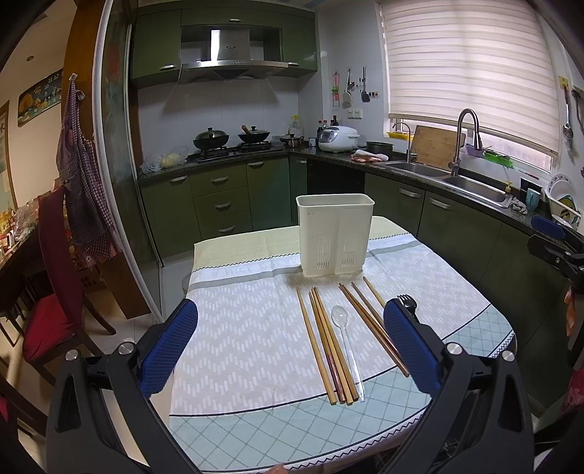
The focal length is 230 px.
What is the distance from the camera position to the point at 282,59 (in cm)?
161.4

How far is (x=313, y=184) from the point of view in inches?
67.48

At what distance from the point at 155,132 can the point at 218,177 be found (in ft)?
2.91

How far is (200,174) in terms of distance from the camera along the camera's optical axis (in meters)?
1.60

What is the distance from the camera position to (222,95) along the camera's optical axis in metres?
1.87

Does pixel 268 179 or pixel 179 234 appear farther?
pixel 268 179

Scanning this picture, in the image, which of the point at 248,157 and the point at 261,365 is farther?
the point at 248,157

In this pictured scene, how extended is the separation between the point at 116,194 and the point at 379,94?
1.99 meters

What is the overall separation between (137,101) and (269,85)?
1413 millimetres

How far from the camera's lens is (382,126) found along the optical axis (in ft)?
5.16

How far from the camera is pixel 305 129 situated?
231.6 centimetres

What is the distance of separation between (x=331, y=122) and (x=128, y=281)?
2.15 metres

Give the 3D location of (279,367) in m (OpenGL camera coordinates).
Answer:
(-0.015, -0.184, -0.286)

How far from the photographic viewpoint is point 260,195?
195.7 centimetres

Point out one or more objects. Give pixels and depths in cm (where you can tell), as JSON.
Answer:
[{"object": "clear plastic spoon", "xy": [345, 339]}, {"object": "cloth-covered table", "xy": [237, 339], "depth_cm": 33.2}, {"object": "black plastic fork", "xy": [406, 303]}, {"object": "white utensil holder", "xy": [335, 235], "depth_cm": 42.4}, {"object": "double sink", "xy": [467, 182], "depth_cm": 97.7}]

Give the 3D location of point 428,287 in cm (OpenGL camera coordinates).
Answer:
(29.6, -10.2, -40.9)

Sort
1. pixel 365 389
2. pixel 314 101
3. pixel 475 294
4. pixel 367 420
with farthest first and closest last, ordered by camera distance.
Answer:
pixel 314 101 > pixel 475 294 > pixel 365 389 > pixel 367 420

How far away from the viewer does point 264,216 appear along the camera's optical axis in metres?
2.07
